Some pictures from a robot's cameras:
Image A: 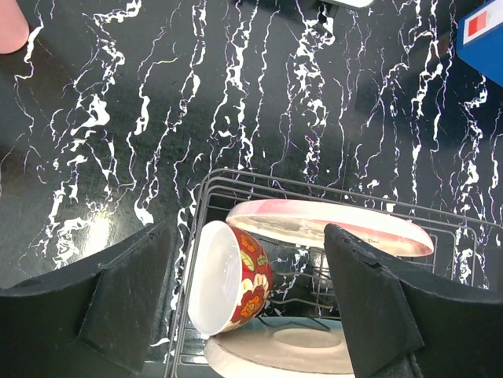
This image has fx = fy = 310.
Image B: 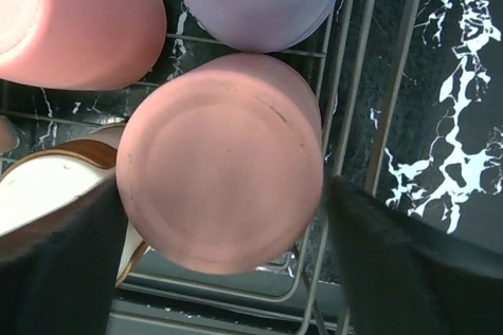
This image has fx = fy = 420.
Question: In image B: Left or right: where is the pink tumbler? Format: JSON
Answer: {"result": "left"}

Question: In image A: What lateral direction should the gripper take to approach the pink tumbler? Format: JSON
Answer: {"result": "left"}

